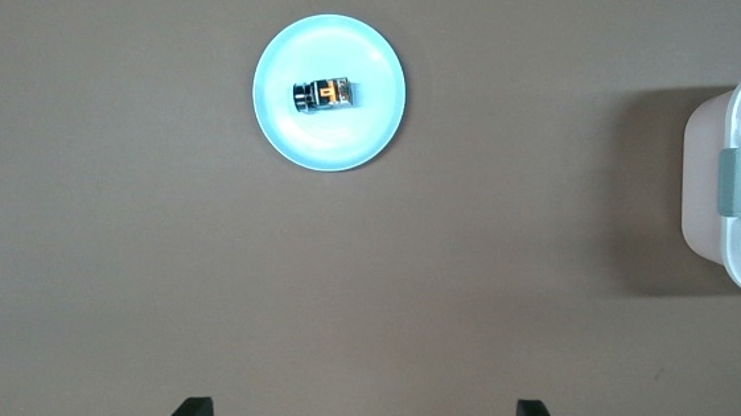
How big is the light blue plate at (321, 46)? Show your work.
True size: about 18.6 cm
Edge pixels: (274, 38), (384, 147)
Apparent size = sqrt((384 - 274)^2 + (147 - 38)^2) = 155 px
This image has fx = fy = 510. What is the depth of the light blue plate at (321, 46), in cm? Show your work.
Depth = focal length * true size / apparent size = 510 * 18.6 / 155 = 61.2 cm
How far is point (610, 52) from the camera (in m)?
0.62
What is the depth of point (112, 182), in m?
0.66
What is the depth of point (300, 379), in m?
0.68
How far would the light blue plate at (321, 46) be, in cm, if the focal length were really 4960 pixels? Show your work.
Depth = focal length * true size / apparent size = 4960 * 18.6 / 155 = 595.2 cm
